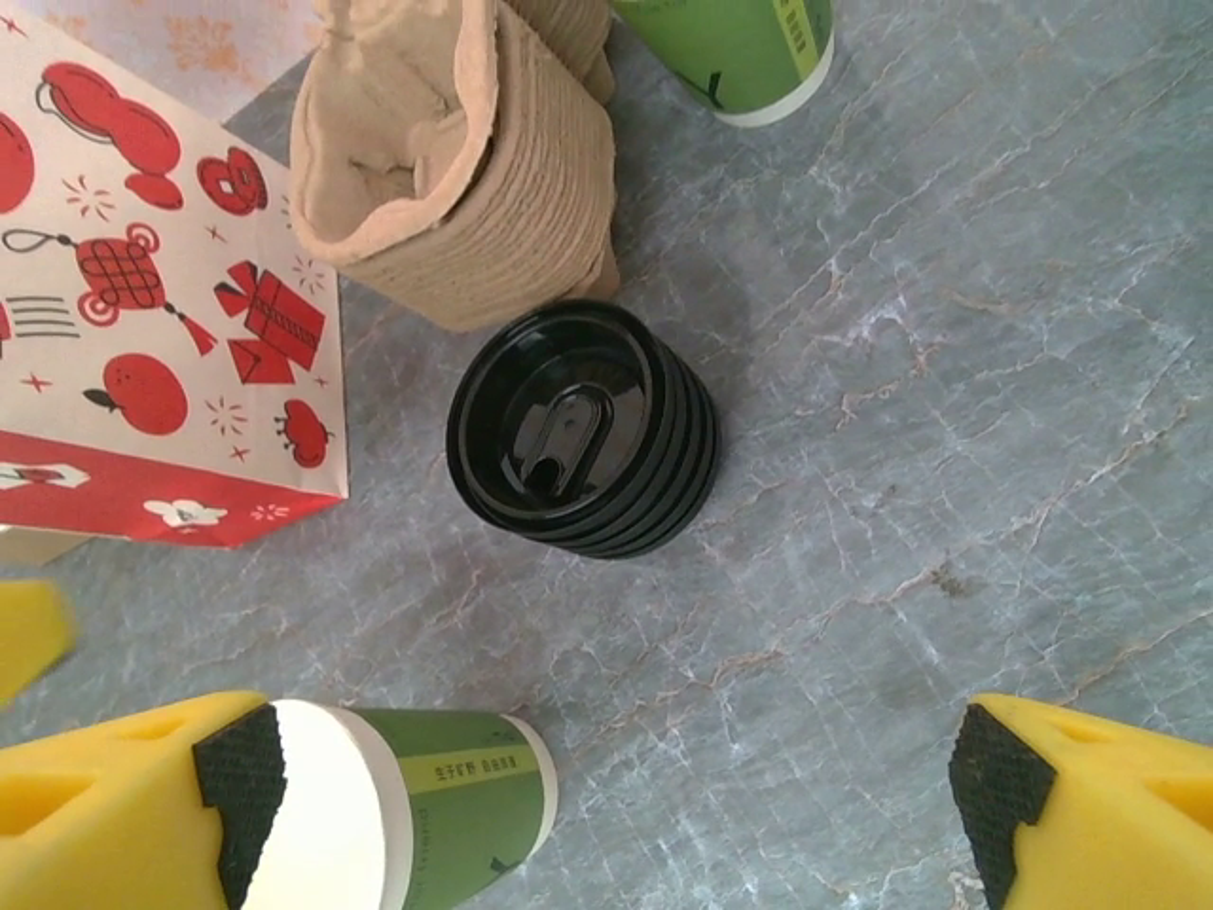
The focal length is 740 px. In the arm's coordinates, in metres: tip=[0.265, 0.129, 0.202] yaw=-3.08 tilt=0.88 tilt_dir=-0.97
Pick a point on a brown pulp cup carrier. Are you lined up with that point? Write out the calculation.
Brown pulp cup carrier: at (457, 232)
Where the gripper would land, going straight down: (915, 678)
Offset right in the image ≈ -0.111 m
Offset up in the image ≈ 0.147 m
Image right, in the arm's axes = (cos(yaw), sin(yaw)) = (cos(-3.08), sin(-3.08)) = (-0.998, -0.062)
Image up, in the arm's axes = (-sin(yaw), cos(yaw)) = (0.062, -0.998)
Move = offset right × image right + offset up × image up = -0.111 × (-0.998, -0.062) + 0.147 × (0.062, -0.998) = (0.120, -0.140) m
Goal = tip + move = (0.265, 0.129) + (0.120, -0.140) = (0.385, -0.011) m
Length of the move = √(0.120² + (-0.140)²) = 0.184 m
Lined up (within 0.02 m)? 0.184 ≥ 0.02, so no
